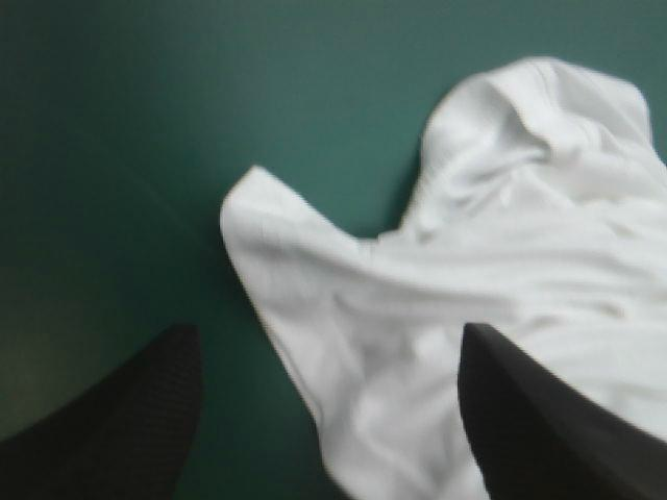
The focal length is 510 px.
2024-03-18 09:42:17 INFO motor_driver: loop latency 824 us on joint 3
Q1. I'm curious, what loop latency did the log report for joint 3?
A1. 824 us (microseconds)

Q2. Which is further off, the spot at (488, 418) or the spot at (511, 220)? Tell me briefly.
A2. The spot at (511, 220) sits farther back.

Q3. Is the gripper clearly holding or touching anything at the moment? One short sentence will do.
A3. The dark jaws look open with nothing clearly gripped between them, though the right one overlaps the white fabric in view and may or may not be touching it.

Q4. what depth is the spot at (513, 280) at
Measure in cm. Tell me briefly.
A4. Depth: 22.5 cm.

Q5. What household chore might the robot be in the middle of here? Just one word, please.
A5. Folding

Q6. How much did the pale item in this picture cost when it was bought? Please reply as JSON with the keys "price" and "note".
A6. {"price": null, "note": "The photo doesn't show what it cost, so I can't tell."}

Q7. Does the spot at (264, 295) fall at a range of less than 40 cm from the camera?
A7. yes

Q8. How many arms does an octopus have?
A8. Eight arms

